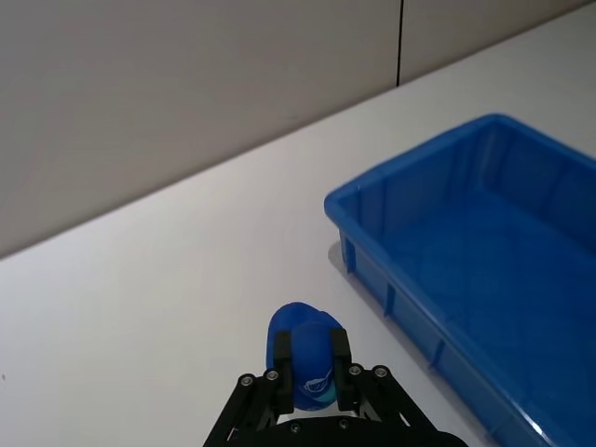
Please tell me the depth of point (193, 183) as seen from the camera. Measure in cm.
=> 39.1cm
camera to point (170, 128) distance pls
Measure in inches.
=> 14.5in
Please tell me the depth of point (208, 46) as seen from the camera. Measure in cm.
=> 34.2cm
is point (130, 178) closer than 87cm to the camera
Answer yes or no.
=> Yes
